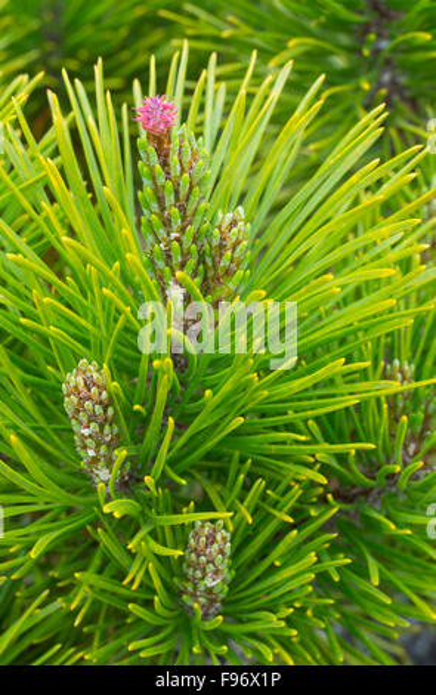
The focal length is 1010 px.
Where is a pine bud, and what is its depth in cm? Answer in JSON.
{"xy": [92, 419], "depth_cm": 20.8}
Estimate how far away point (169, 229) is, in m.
0.214
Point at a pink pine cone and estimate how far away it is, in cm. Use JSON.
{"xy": [157, 114], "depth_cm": 19.8}
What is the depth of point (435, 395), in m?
0.246
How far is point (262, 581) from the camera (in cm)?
23.1
